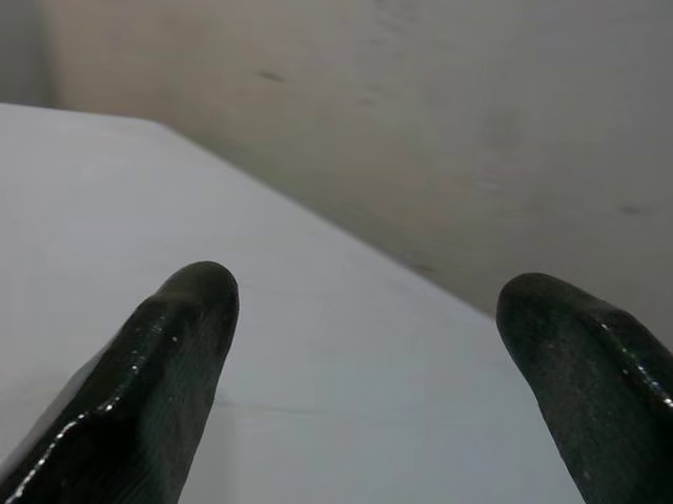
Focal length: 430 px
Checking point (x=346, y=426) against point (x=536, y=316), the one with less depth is point (x=536, y=316).
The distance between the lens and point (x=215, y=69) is 810 mm.
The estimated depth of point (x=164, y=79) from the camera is 887 mm.
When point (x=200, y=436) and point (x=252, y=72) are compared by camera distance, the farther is point (x=252, y=72).
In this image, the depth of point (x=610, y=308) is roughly 76 mm.
